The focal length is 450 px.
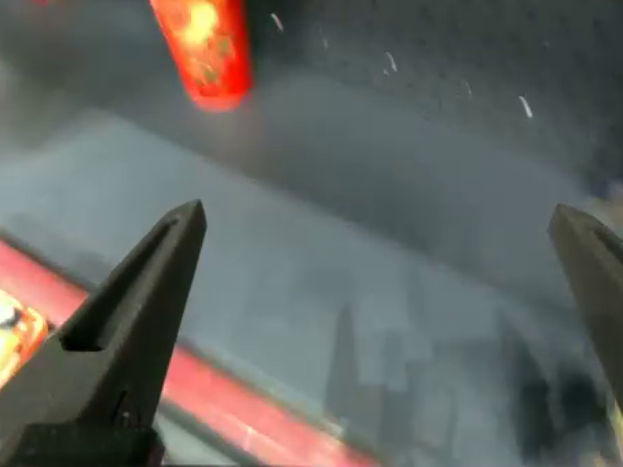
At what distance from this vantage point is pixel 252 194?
402mm

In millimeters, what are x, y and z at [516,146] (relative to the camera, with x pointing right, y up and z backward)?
(195, 83, -419)

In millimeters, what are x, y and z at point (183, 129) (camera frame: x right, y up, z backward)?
(-121, 99, -445)

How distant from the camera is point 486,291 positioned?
13.28 inches

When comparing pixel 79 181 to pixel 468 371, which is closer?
pixel 468 371

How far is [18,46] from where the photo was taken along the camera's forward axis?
0.51 metres

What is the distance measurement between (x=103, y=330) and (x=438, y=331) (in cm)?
27.5

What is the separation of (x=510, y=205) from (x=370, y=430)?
0.22 meters

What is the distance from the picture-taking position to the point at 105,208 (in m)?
0.40

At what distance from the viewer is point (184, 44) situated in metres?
0.40

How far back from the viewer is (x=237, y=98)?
1.533 ft

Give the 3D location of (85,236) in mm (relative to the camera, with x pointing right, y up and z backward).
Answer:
(-179, -3, -379)

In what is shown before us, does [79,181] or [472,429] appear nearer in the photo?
[472,429]

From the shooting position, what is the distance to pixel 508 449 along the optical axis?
0.28 metres

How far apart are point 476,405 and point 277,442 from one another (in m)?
0.13

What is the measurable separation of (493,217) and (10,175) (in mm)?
415

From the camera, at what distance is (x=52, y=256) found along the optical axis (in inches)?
14.54

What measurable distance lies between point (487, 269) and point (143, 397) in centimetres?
31.0

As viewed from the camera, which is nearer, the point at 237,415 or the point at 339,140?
the point at 237,415

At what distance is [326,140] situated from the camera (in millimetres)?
435

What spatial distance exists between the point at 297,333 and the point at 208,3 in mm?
271
